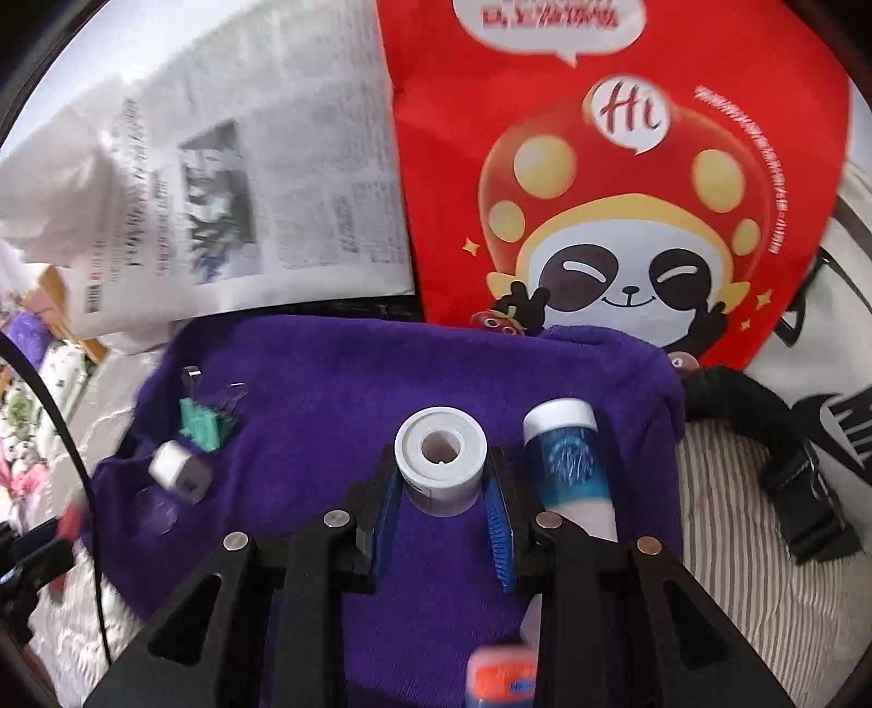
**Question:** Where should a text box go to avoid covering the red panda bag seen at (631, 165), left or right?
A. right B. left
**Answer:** B

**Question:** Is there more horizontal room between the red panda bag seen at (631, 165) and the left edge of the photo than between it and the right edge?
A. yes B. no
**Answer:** A

